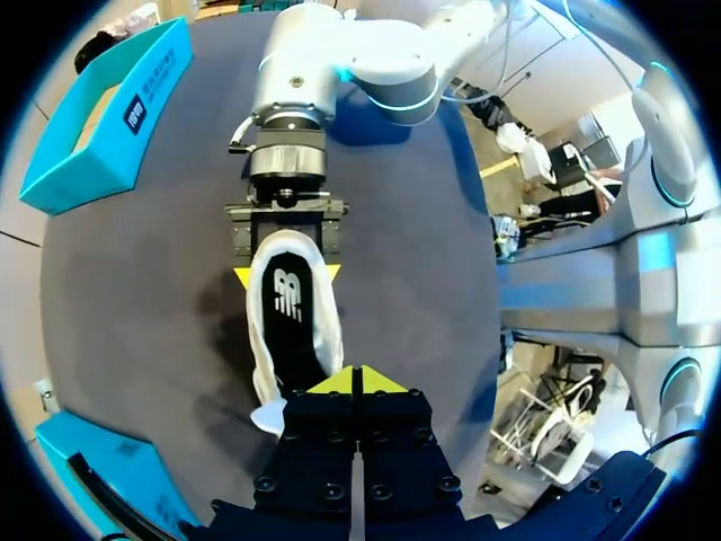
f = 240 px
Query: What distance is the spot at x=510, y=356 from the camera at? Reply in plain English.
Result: From the viewpoint of this photo, the spot at x=510, y=356 is 96.7 cm away.
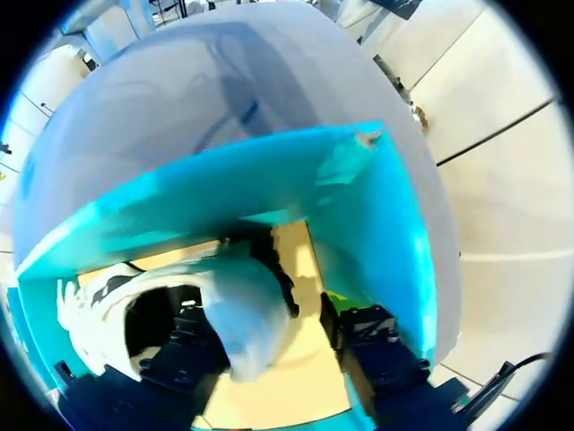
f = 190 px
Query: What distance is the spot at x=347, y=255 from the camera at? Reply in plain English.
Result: From the viewpoint of this photo, the spot at x=347, y=255 is 10.6 cm away.
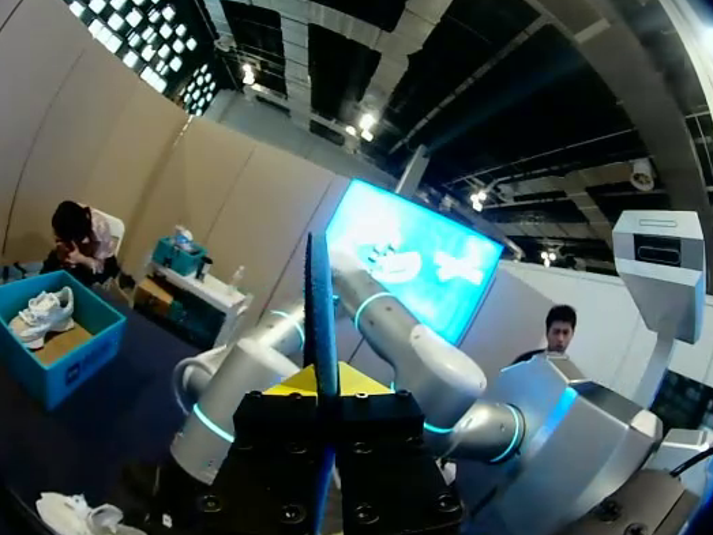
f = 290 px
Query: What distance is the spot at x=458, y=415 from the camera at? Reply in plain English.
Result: From the viewpoint of this photo, the spot at x=458, y=415 is 35.2 cm away.
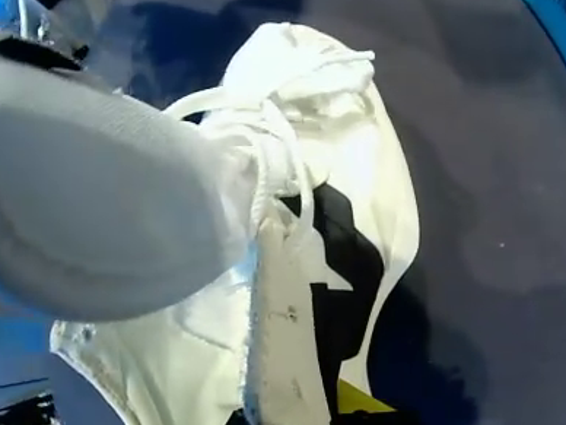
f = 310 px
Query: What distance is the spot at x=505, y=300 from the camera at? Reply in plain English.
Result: From the viewpoint of this photo, the spot at x=505, y=300 is 16.5 cm away.
